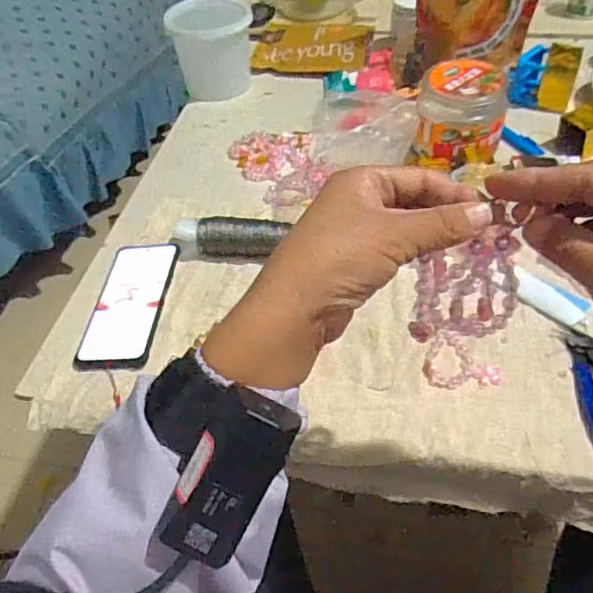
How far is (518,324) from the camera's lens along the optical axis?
0.556 meters

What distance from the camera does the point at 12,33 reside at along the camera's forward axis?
1.264 metres

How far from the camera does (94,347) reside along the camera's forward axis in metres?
0.567

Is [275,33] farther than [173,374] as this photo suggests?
Yes

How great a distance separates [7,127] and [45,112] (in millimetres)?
91

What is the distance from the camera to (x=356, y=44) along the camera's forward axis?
34.74 inches

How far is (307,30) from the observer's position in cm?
93.3

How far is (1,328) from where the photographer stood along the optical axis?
1298 mm

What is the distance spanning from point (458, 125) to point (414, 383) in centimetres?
33.8

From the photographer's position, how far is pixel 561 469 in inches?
18.19

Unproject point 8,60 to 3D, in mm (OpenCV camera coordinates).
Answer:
(-623, -510, 1235)

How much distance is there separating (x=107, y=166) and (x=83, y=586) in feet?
4.211

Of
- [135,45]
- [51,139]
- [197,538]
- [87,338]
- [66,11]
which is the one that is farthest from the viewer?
[135,45]

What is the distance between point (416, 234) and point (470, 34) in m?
0.677

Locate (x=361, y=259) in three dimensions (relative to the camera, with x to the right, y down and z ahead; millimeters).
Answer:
(30, -17, 266)

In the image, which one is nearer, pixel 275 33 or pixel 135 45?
pixel 275 33

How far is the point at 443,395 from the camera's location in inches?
20.18

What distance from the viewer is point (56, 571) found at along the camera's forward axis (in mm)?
246

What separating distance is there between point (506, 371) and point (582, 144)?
36.1 centimetres

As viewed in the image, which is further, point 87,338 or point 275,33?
point 275,33

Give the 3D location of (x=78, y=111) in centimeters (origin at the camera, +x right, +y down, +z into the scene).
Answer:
(-48.8, -41.5, 128.0)

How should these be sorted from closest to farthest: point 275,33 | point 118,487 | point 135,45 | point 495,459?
point 118,487, point 495,459, point 275,33, point 135,45

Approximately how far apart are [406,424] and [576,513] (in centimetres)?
15.7
